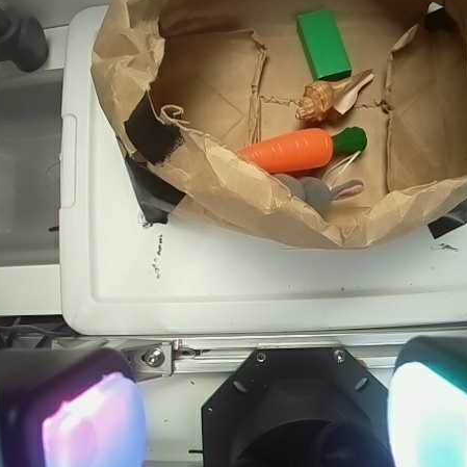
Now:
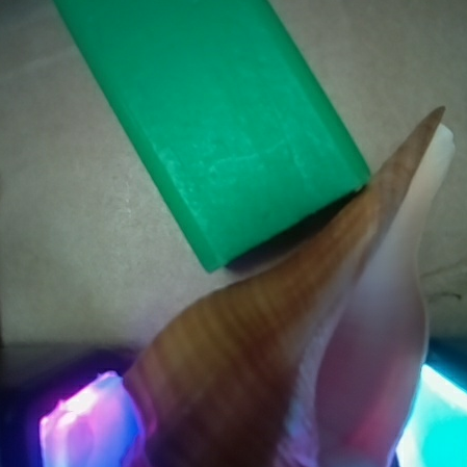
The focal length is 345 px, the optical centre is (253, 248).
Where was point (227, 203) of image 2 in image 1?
[324, 69]
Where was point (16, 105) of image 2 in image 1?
[278, 43]
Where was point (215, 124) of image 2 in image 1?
[326, 55]
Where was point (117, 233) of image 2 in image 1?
[295, 76]
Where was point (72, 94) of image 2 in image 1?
[292, 44]
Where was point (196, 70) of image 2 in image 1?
[324, 45]
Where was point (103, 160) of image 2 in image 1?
[296, 60]
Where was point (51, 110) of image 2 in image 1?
[286, 46]
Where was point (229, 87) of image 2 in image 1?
[330, 50]
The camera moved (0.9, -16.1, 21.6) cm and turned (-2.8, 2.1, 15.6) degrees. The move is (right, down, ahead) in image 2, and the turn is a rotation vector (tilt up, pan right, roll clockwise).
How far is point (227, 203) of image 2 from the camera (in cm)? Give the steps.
Match in image 1: (324, 69)
Lens distortion: small
Without the rotation = (324, 69) rotated by (2.8, -2.1, -15.6) degrees = (259, 37)
Shift in y = 37 - 203 = -166 px
Pixels from centre = 37 - 248 = -211 px
Depth = (focal length · move down - pixels from centre · move ahead) / shift = (345 · (-16.1) - (-211) · 21.6) / (-166) = (-5554.5 - (-4557.6)) / (-166) = -996.9 / (-166) = 6.0 cm
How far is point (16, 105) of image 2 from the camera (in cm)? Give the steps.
Match in image 1: (278, 43)
Lens distortion: too large to triangulate
Depth by eye ≈ 6.6 cm
